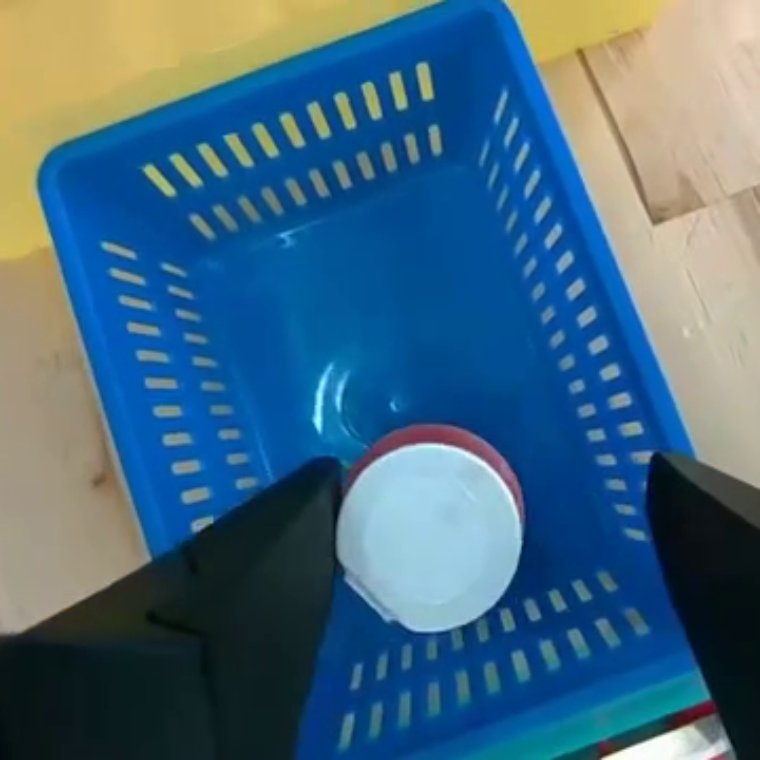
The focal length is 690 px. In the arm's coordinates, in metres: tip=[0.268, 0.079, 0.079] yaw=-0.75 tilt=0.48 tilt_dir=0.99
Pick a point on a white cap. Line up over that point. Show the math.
White cap: pixel (431, 526)
Going straight down, the gripper lands at: (512, 491)
Gap right in the image: about -0.012 m
Gap up in the image: about -0.005 m
Image right, in the arm's axes = (cos(yaw), sin(yaw)) = (cos(-0.75), sin(-0.75)) = (0.732, -0.682)
Image up, in the arm's axes = (-sin(yaw), cos(yaw)) = (0.682, 0.732)
Move = gap right * image right + gap up * image up = -0.012 * (0.732, -0.682) + (-0.005) * (0.682, 0.732) = (-0.012, 0.005) m
New position = tip + move = (0.268, 0.079) + (-0.012, 0.005) = (0.256, 0.084) m
Length of the move = sqrt((-0.012)^2 + 0.005^2) = 0.013 m
Lined up before moving (within 0.02 m)? 0.013 < 0.02, so yes
